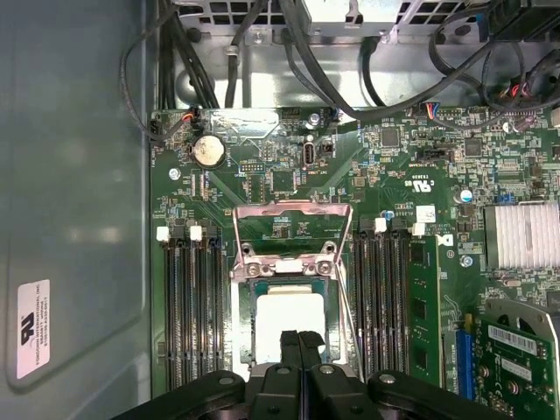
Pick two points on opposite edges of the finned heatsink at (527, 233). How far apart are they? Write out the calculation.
Real size: about 4.2 cm
Edges: (526, 205), (529, 268)
Size in the image = sqrt((529 - 526)^2 + (268 - 205)^2) = 63 px
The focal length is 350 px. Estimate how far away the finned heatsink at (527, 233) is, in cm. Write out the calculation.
Distance = focal length * real size / size in the image = 350 * 4.2 / 63 = 23.3 cm
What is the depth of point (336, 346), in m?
0.226
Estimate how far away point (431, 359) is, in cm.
20.2
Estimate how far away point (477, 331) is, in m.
0.214
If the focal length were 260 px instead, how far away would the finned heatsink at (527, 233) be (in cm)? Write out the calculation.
Distance = focal length * real size / size in the image = 260 * 4.2 / 63 = 17.3 cm
